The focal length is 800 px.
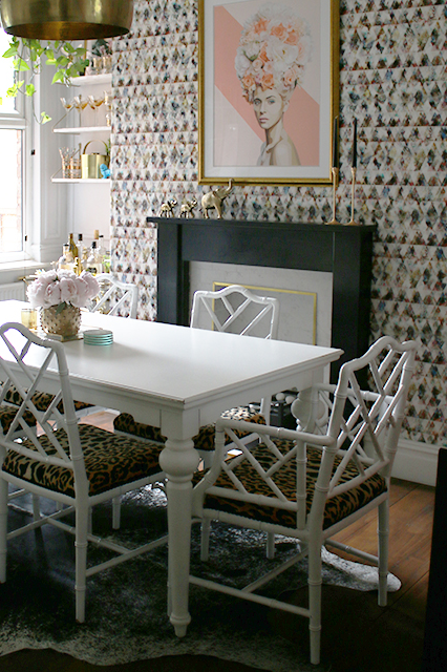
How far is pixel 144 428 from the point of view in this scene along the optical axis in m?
3.28

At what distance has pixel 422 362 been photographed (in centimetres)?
395

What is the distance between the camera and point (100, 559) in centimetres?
304

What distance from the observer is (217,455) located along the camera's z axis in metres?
2.40

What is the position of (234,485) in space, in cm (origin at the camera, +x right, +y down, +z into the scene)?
(3, 45, 246)

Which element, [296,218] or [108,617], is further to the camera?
[296,218]

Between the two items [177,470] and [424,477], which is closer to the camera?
[177,470]

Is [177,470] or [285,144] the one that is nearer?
[177,470]

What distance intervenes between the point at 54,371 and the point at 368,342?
6.22 ft

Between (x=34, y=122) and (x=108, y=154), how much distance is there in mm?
653

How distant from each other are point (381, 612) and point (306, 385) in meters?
0.80

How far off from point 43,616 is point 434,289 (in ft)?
7.54

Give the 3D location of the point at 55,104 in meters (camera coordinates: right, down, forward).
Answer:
(-1.23, -1.69, 5.70)

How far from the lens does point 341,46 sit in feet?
13.1

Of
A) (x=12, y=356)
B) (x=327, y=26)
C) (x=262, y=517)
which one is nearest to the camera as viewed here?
(x=262, y=517)

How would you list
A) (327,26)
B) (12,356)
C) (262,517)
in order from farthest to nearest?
(327,26), (12,356), (262,517)

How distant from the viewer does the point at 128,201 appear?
5.04 metres

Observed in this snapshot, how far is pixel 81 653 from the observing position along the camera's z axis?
97.2 inches

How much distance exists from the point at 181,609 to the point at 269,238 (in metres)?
2.22

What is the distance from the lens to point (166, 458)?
97.8 inches

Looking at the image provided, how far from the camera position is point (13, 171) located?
560 cm

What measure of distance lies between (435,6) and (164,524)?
2.63 meters

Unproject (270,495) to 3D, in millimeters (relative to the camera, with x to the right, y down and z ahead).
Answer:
(141, 484, 2514)
